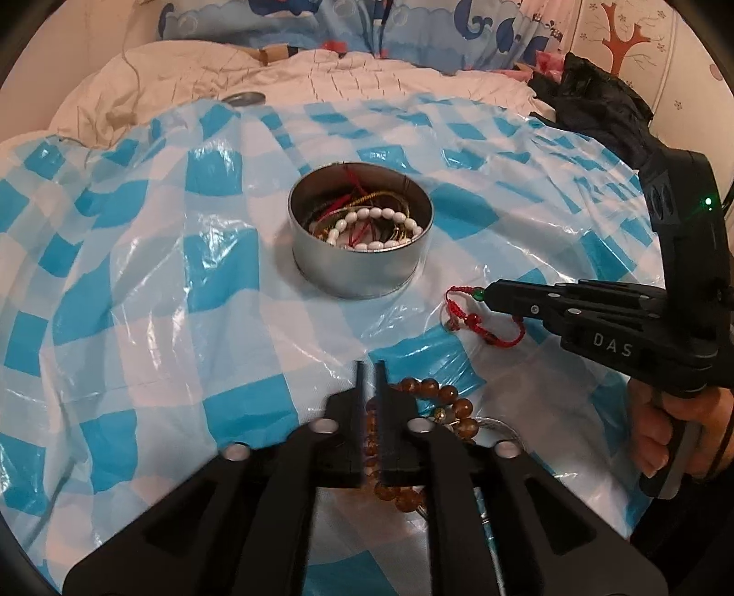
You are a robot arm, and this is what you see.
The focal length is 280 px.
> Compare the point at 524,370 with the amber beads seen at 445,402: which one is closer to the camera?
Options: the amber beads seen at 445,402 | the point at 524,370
the amber beads seen at 445,402
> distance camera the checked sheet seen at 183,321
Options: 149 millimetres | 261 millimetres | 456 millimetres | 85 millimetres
149 millimetres
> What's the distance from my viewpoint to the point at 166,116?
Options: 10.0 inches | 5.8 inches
10.0 inches
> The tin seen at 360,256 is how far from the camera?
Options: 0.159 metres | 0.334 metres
0.159 metres
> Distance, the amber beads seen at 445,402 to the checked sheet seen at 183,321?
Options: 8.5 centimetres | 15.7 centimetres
15.7 centimetres
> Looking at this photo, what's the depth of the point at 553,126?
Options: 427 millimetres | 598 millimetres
598 millimetres
